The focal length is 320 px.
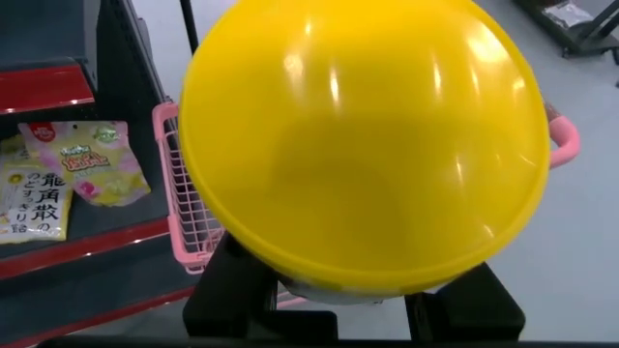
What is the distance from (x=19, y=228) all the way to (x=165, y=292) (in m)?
0.454

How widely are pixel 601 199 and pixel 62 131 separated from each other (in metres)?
1.953

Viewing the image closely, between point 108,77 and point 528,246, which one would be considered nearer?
point 108,77

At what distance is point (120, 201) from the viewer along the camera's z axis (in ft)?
2.272

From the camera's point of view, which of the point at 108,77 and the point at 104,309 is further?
the point at 104,309

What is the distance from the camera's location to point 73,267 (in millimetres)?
979

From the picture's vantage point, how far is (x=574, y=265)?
124.4 cm

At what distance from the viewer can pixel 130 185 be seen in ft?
2.202

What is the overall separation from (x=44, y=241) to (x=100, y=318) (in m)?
0.434

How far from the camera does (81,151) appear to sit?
589 mm

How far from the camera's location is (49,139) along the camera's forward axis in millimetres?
575

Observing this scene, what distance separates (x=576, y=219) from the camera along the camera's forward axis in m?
1.371

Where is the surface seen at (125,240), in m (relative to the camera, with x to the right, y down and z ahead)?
(-0.392, 0.141, 0.695)

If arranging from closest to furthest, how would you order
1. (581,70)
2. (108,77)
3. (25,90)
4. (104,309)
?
(25,90), (108,77), (104,309), (581,70)

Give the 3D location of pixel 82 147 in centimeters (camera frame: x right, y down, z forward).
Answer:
(-40.6, -5.0, 58.4)

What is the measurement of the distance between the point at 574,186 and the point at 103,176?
71.17 inches

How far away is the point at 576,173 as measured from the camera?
4.911ft

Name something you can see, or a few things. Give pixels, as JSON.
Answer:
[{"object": "yellow-lidded can", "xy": [358, 145]}]
